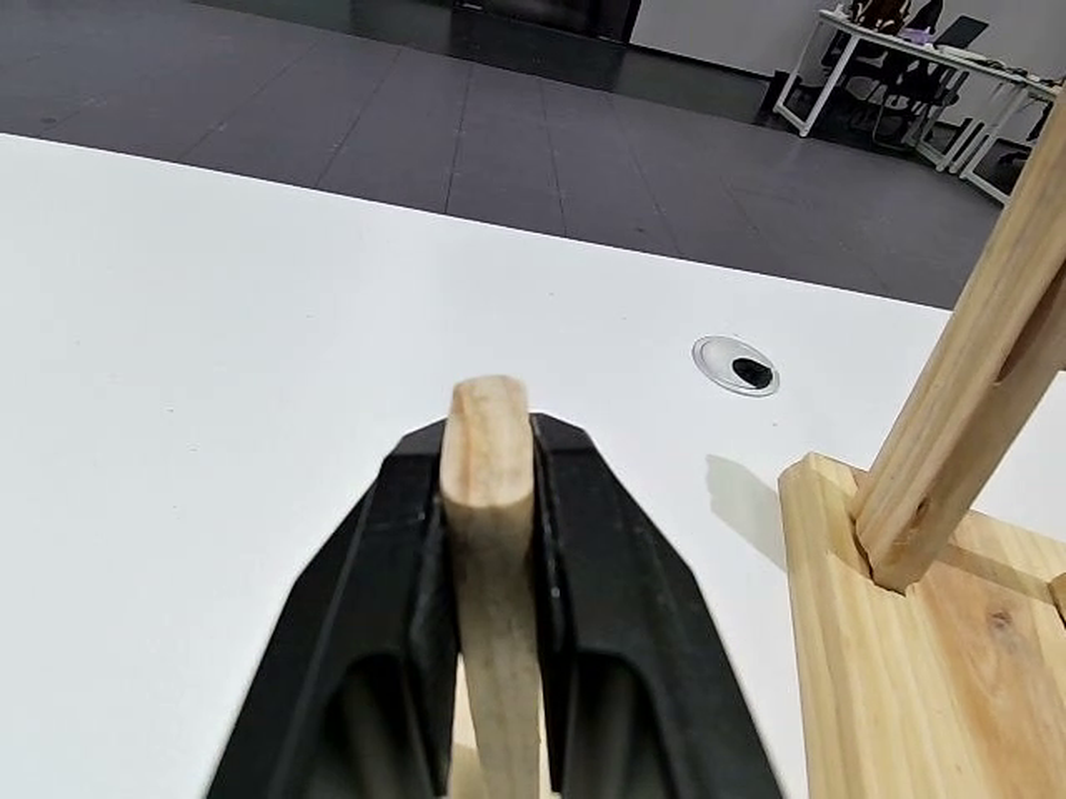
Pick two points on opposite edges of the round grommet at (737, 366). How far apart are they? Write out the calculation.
Actual size ≈ 5.9 cm
Endpoints: (694, 348), (778, 384)
Size in the image = √((778 - 694)² + (384 - 348)²) = 91 px
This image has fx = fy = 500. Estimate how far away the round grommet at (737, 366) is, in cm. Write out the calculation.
Depth = focal length · actual size / size in the image = 500 · 5.9 / 91 = 32.4 cm
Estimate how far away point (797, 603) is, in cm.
22.1
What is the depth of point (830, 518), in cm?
23.8
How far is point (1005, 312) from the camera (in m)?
0.162
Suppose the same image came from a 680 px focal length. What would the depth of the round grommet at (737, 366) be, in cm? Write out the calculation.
Depth = focal length · actual size / size in the image = 680 · 5.9 / 91 = 44.1 cm
